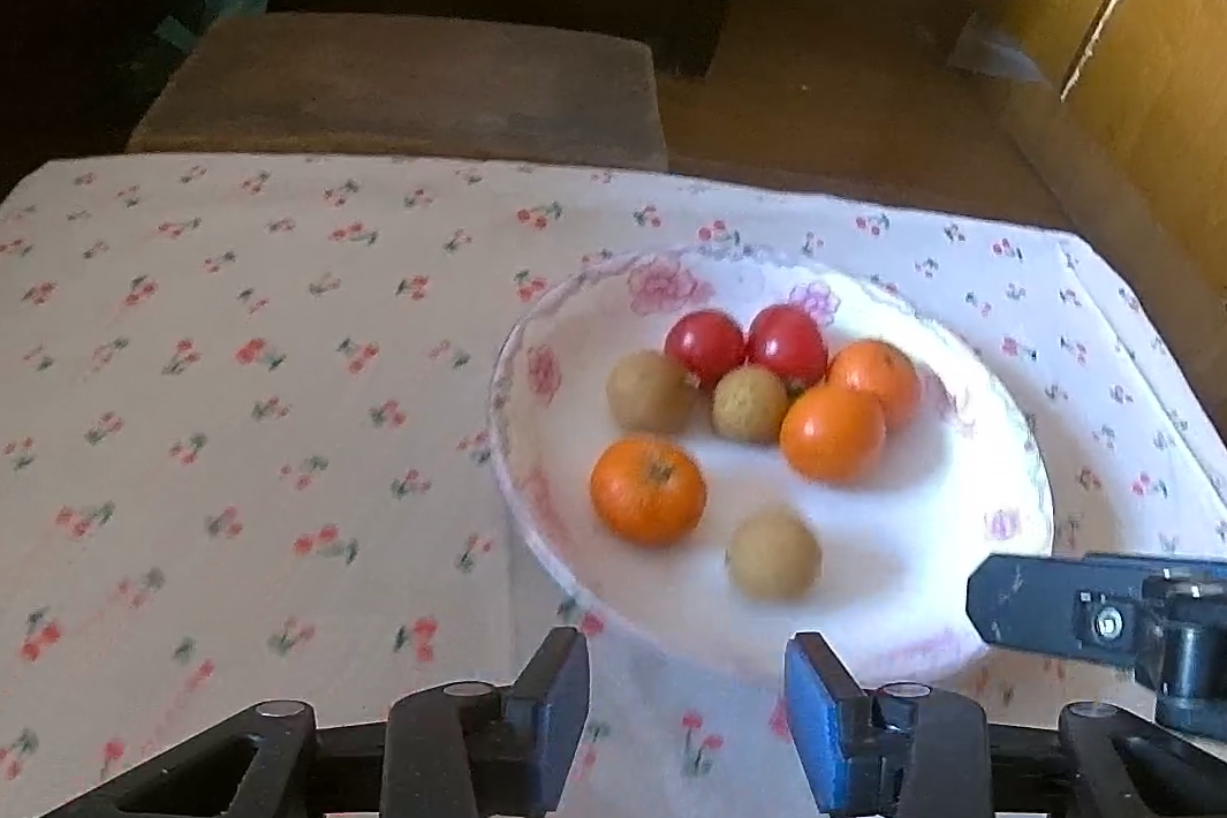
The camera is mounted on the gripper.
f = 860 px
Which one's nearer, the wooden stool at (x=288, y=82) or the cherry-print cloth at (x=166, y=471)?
the cherry-print cloth

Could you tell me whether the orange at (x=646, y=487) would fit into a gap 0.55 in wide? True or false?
false

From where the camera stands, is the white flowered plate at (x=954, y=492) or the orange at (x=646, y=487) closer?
the orange

